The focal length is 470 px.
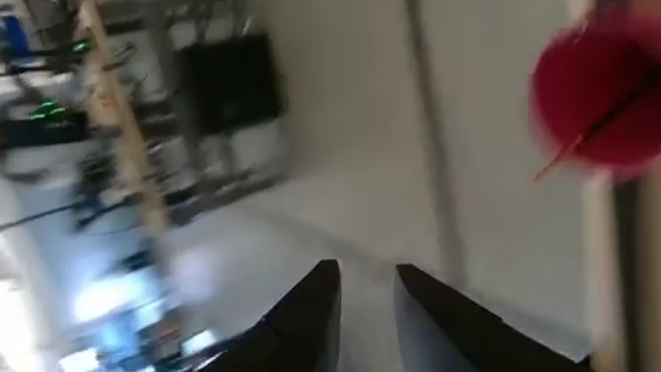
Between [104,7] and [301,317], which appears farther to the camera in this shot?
[104,7]

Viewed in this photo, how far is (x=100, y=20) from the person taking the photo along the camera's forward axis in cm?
228.5

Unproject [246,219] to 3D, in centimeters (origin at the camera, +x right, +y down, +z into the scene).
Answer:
(-65.6, 26.0, 364.6)

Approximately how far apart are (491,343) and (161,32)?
2698 millimetres

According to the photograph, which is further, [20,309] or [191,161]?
[20,309]

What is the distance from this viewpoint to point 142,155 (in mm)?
2441

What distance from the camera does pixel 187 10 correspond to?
2.654 meters

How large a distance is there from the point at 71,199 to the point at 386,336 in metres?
2.256

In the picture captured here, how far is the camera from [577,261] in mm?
1386

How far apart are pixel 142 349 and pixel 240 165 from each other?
223.9 cm

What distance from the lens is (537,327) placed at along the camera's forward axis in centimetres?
158.9

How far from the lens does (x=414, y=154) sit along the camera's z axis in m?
1.849

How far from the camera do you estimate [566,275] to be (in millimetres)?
1430

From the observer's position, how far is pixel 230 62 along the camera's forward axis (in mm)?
2454

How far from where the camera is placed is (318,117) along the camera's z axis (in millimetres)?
2354

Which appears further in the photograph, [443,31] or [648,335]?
[443,31]

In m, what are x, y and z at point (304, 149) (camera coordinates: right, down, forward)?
(-0.145, -0.197, 2.586)

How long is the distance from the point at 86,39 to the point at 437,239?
80.95 inches

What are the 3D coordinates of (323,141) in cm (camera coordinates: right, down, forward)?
(-3.8, -22.7, 239.6)

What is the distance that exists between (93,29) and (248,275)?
2.380 metres

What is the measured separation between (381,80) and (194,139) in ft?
3.853

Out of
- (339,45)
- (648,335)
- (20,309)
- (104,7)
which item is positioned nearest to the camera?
(648,335)

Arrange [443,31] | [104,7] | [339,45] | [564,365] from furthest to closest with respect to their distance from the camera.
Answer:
[104,7] > [339,45] > [443,31] > [564,365]
